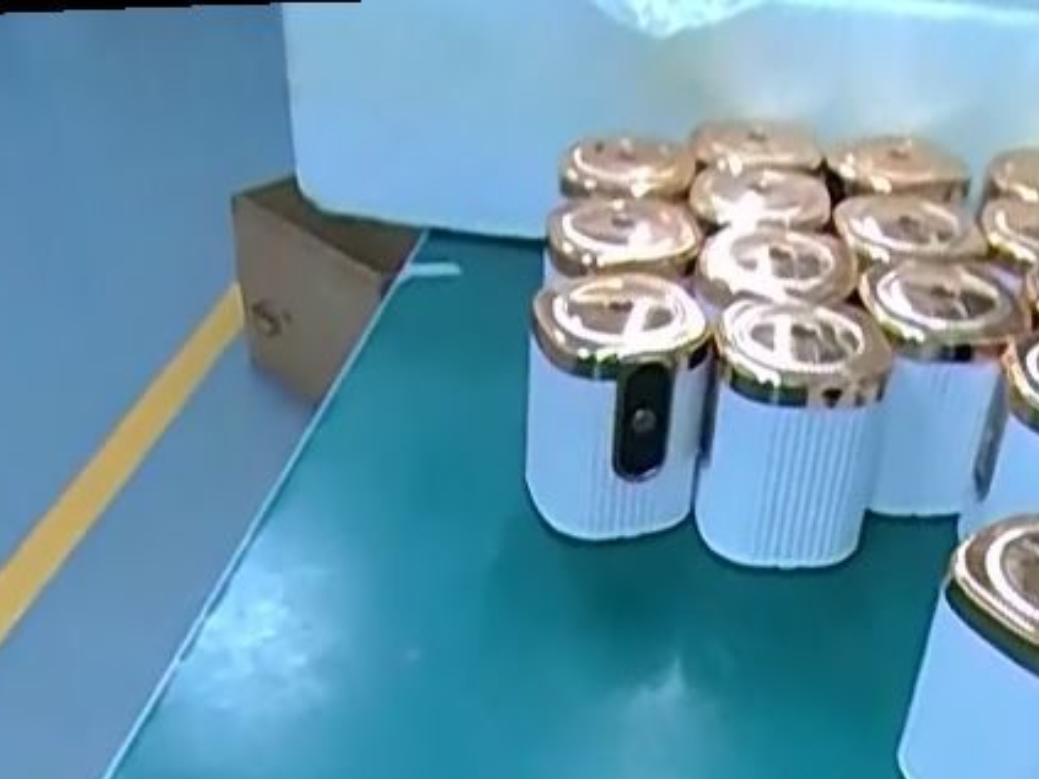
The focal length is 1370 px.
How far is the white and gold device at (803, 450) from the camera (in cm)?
46.1
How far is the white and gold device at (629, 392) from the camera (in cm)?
47.9
